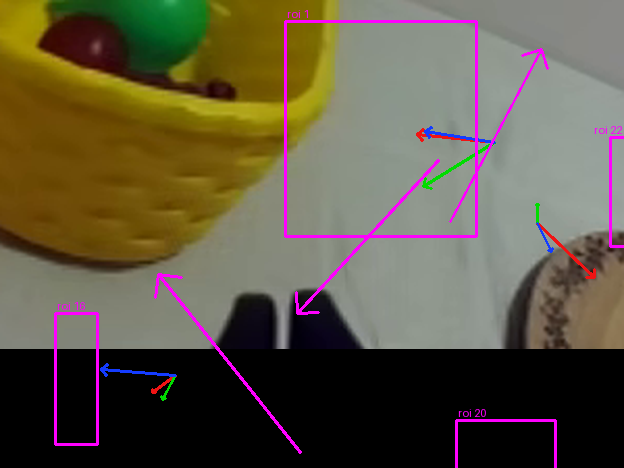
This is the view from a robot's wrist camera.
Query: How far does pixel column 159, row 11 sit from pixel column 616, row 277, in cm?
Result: around 31 centimeters
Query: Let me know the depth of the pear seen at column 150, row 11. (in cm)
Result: around 41 centimeters
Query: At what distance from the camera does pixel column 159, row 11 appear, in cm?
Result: around 41 centimeters
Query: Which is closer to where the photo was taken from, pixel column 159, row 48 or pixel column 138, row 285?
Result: pixel column 138, row 285
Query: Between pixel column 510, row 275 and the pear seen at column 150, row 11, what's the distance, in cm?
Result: around 25 centimeters
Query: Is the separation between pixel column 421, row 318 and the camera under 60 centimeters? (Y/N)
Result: Y
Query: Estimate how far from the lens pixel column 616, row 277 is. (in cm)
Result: around 46 centimeters
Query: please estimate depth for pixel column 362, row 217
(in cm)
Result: around 44 centimeters
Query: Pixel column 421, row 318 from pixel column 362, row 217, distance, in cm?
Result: around 7 centimeters
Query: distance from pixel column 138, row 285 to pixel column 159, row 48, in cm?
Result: around 14 centimeters
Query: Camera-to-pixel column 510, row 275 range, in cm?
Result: around 44 centimeters
